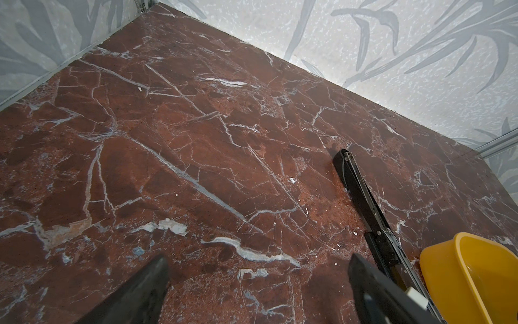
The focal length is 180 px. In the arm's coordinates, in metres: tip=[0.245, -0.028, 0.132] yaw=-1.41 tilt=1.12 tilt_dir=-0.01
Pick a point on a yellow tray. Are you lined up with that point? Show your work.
Yellow tray: pixel (464, 303)
Where the gripper would land if it went straight down: (216, 284)
Error right in the image ≈ 0.313 m
Error up in the image ≈ -0.017 m
Image right, in the arm's axes = (cos(yaw), sin(yaw)) = (cos(-1.41), sin(-1.41)) = (0.160, -0.987)
Image up, in the arm's axes = (-sin(yaw), cos(yaw)) = (0.987, 0.160)
Move = error right × image right + error up × image up = 0.313 × (0.160, -0.987) + (-0.017) × (0.987, 0.160) = (0.033, -0.312) m
New position = tip + move = (0.245, -0.028) + (0.033, -0.312) = (0.278, -0.340) m
Length of the move = √(0.033² + (-0.312)²) = 0.314 m
Lined up (within 0.02 m)? 0.314 ≥ 0.02, so no
